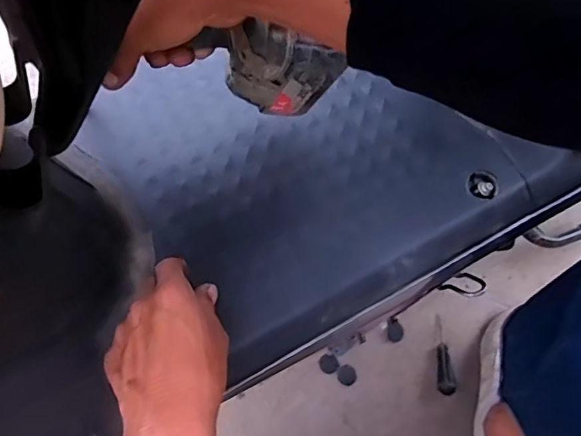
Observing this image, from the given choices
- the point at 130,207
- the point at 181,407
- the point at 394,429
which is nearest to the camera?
the point at 181,407

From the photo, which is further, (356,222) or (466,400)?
(466,400)

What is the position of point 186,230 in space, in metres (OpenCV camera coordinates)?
(-0.100, 0.012, 0.472)

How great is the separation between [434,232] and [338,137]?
135 millimetres

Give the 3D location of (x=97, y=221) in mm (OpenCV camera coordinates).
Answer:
(-168, 3, 422)

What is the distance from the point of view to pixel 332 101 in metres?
0.534

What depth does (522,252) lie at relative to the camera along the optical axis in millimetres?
887

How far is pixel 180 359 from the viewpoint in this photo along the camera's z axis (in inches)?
12.71

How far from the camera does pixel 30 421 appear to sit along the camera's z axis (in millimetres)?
324

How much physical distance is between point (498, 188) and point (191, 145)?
0.310 m

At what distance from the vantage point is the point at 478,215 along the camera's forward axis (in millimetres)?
510

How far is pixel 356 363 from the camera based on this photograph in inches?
31.31

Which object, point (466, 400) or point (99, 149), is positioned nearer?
point (99, 149)

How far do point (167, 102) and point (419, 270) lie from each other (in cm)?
31.0

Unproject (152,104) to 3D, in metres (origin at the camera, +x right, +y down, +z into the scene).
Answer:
(-0.146, -0.120, 0.515)

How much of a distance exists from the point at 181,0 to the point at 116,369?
247 millimetres

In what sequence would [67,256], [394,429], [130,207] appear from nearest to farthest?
[67,256], [130,207], [394,429]

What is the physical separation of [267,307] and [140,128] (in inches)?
8.81

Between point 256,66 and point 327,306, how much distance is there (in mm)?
233

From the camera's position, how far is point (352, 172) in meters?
0.509

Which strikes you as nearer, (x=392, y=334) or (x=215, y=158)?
(x=215, y=158)

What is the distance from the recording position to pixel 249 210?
0.485 meters

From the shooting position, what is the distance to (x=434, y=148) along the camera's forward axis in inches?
20.30
